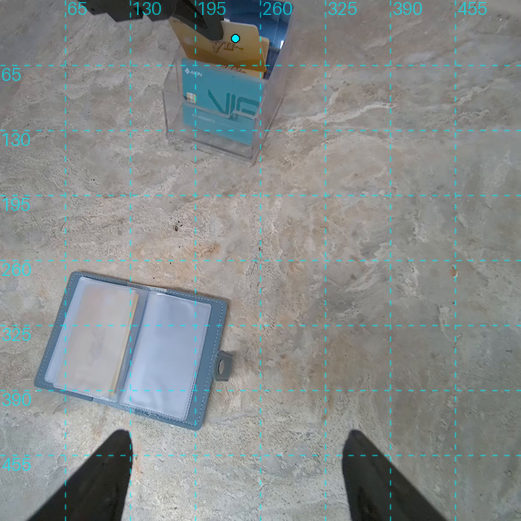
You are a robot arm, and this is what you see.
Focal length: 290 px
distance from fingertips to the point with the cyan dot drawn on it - 31.8 centimeters
